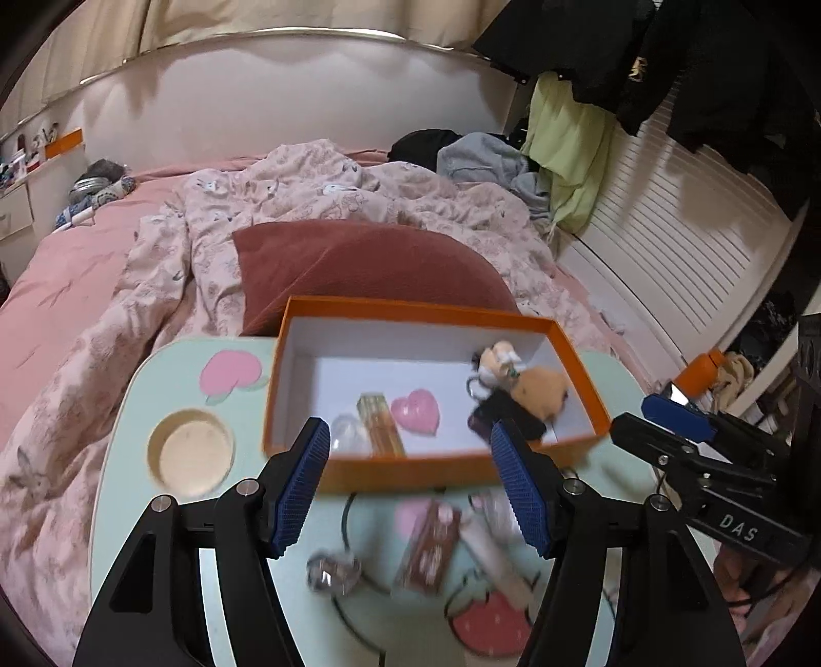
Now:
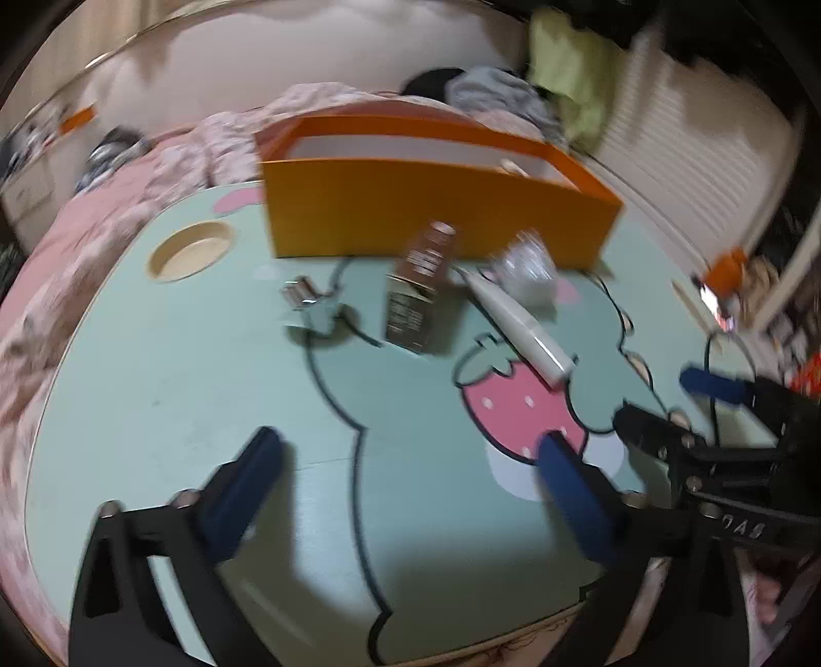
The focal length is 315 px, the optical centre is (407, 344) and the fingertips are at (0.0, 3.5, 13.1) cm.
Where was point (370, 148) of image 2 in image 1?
[365, 334]
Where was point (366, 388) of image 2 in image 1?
[382, 625]
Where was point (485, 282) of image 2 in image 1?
[474, 522]
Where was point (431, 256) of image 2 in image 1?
[436, 555]
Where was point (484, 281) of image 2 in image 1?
[472, 521]
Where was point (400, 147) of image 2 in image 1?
[396, 334]
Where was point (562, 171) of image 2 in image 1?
[558, 352]
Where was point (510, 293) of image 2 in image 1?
[494, 533]
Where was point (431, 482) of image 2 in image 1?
out of view
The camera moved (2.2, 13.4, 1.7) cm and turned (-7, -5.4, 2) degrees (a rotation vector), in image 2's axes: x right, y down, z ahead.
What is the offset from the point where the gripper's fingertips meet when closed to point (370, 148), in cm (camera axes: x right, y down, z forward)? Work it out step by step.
In image 1: (365, 334)
Lens distortion: too large to triangulate
Estimated depth ≈ 24.0 cm
Right of the camera ≈ -3.3 cm
Down from the camera ≈ -17.5 cm
From the fingertips = (right, down, depth) - fingertips = (-3.3, -17.5, 24.0) - (0.0, 3.5, 13.1) = (-3.3, -21.0, 10.9) cm
Between the fingers? no
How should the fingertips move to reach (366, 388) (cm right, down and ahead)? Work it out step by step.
In image 1: (382, 625)
Lens distortion: too large to triangulate
Estimated depth ≈ 13.6 cm
Right of the camera = (x - centre x) * depth / focal length = (366 - 407) * 13.6 / 315 = -1.8 cm
Down from the camera = (y - centre y) * depth / focal length = (388 - 344) * 13.6 / 315 = 1.9 cm
From the fingertips = (right, down, depth) - fingertips = (-1.8, 1.9, 13.6) - (0.0, 3.5, 13.1) = (-1.8, -1.6, 0.5) cm
Between the fingers? maybe
